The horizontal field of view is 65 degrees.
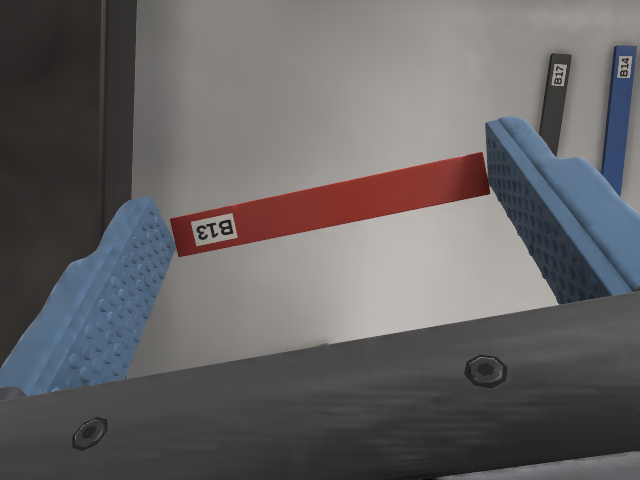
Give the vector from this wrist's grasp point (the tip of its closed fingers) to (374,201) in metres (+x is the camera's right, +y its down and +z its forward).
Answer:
(0.017, 0.004, 0.002)

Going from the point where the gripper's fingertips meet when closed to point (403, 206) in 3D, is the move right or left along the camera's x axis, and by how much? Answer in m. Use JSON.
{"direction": "right", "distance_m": 0.026}

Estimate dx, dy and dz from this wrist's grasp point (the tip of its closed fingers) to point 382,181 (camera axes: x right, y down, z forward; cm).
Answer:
(1.9, -0.2, 0.1)

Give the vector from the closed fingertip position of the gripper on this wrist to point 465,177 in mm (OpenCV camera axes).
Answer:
(44, -3, -2)

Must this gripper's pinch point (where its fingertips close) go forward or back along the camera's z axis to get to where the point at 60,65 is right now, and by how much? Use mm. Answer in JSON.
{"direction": "forward", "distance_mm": 28}

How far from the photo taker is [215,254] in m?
0.381

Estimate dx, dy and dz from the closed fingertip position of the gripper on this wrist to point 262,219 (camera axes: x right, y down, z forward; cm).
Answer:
(-1.8, 0.9, 0.6)

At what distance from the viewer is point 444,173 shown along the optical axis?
151 millimetres

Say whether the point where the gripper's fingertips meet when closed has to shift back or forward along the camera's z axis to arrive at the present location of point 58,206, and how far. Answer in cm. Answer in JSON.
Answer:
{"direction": "forward", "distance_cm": 3.3}

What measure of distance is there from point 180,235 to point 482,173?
0.096 m

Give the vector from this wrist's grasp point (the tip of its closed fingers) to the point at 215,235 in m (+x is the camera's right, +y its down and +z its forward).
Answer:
(-0.033, 0.014, 0.008)

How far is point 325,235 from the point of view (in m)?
0.370

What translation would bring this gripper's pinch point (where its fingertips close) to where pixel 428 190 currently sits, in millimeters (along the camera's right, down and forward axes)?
(33, 1, 0)

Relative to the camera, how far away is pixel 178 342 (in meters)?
0.391

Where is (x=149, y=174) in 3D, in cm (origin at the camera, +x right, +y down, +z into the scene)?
(-12.9, -5.0, 38.0)

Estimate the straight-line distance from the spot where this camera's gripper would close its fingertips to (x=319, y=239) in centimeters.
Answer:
21.9

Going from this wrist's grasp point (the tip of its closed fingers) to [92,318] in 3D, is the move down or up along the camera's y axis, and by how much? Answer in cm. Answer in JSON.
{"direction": "down", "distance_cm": 3.3}

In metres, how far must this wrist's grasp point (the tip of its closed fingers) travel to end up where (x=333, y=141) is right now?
0.218
